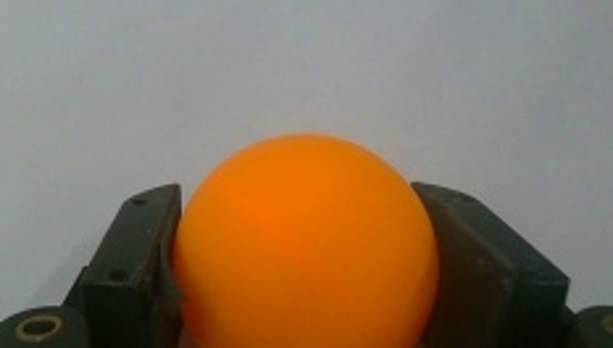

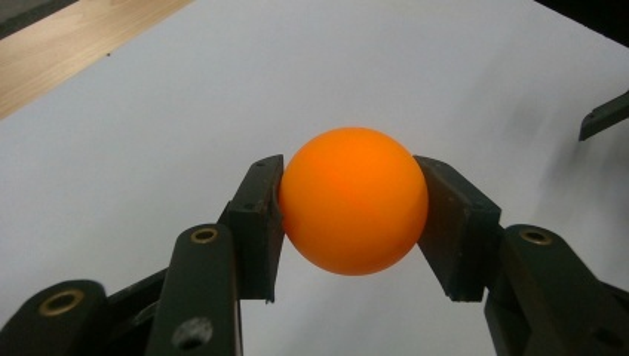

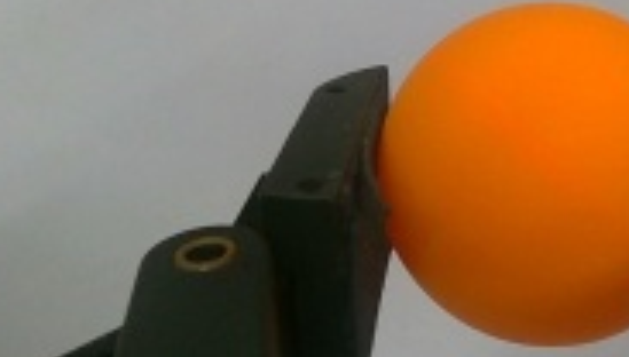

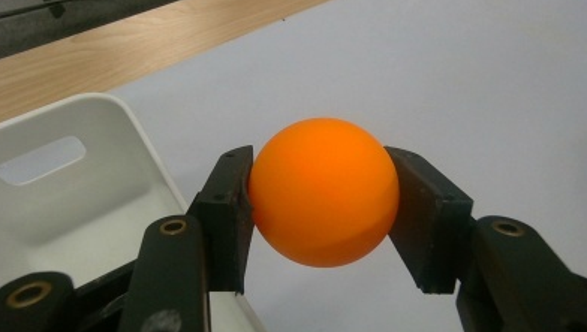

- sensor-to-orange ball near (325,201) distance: 3.1in
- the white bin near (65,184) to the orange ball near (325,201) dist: 7.1in
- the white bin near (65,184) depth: 7.4in
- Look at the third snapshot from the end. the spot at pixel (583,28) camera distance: 15.1in
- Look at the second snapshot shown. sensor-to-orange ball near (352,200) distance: 3.1in
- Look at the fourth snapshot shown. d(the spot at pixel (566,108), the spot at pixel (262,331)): 15.3in
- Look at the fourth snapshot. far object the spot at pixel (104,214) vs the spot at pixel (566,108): the spot at pixel (566,108)
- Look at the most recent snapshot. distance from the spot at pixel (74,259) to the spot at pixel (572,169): 16.5in
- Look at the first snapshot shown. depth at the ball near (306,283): 3.0in
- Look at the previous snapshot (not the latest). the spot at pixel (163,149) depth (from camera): 10.3in
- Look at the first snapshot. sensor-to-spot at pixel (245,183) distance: 3.3in
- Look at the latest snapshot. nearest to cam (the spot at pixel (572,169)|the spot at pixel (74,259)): the spot at pixel (74,259)
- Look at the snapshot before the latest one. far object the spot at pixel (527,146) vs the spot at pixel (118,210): the spot at pixel (118,210)
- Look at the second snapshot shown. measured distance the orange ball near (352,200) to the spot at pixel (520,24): 16.5in
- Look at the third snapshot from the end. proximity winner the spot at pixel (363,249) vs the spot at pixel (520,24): the spot at pixel (363,249)
